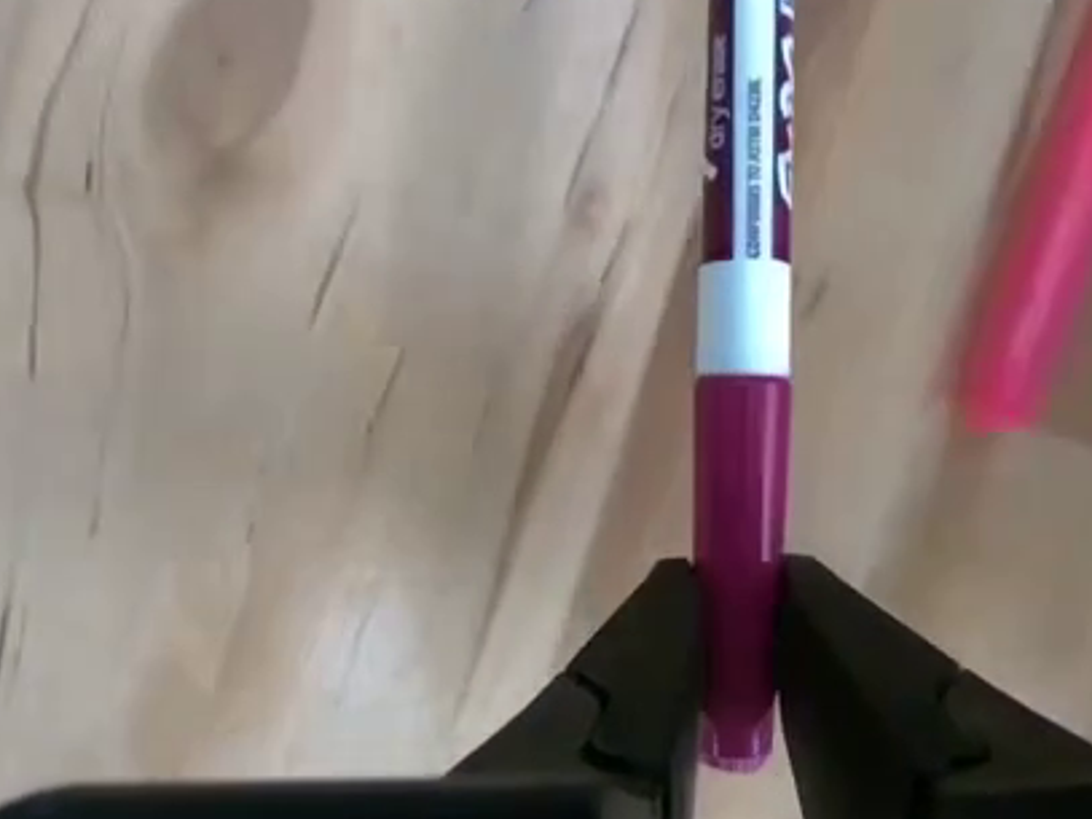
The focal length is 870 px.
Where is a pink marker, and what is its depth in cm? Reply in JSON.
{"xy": [1074, 202], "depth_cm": 13.4}
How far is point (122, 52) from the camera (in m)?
0.111
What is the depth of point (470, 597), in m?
0.126
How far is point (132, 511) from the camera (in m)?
0.116
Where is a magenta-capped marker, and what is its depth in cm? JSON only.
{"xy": [744, 363], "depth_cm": 9.8}
